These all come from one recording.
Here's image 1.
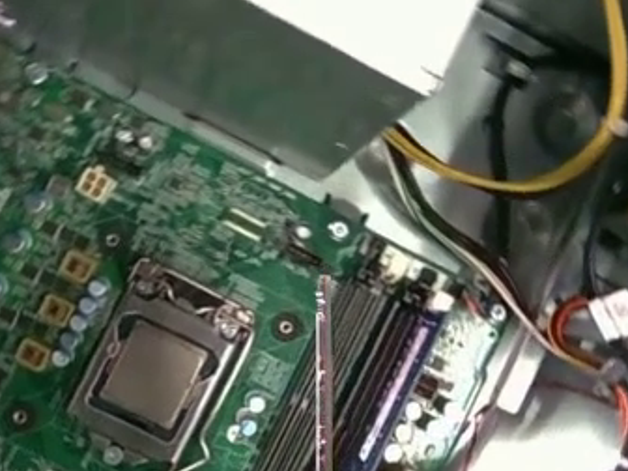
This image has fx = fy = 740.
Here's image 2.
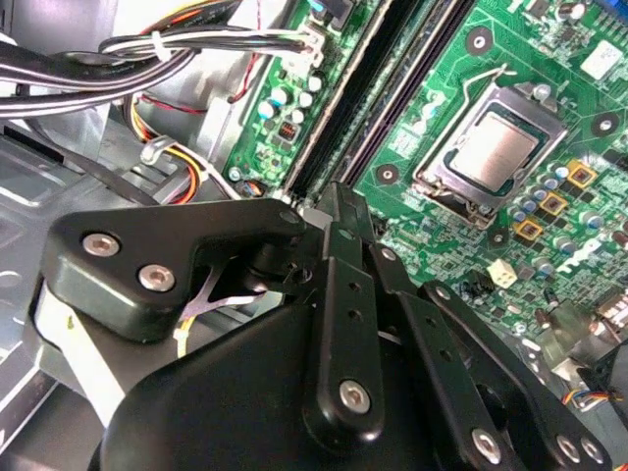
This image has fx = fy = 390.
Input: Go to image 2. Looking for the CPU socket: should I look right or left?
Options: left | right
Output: right
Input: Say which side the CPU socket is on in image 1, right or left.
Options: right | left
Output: left
